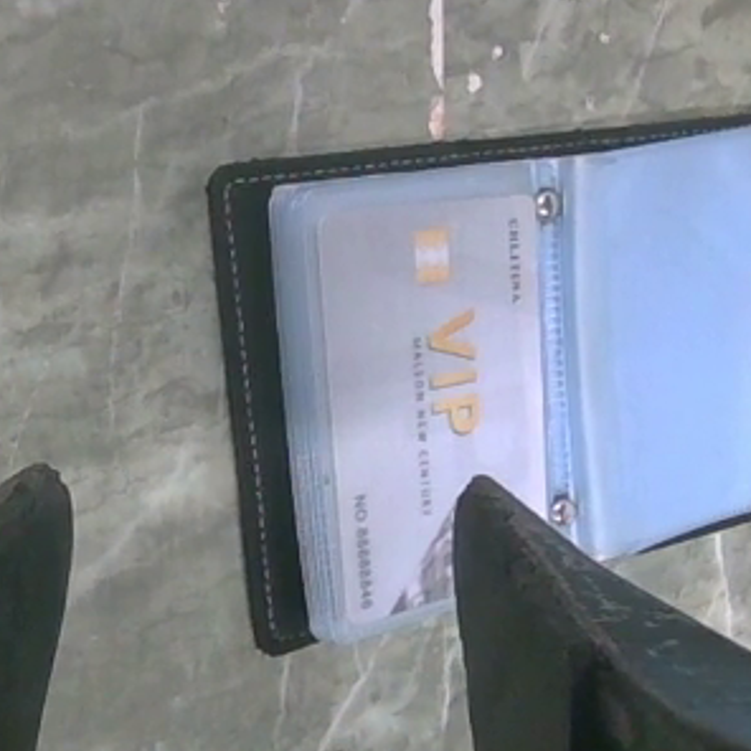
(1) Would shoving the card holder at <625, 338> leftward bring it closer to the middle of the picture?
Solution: yes
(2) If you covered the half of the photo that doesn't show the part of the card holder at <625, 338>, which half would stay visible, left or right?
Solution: right
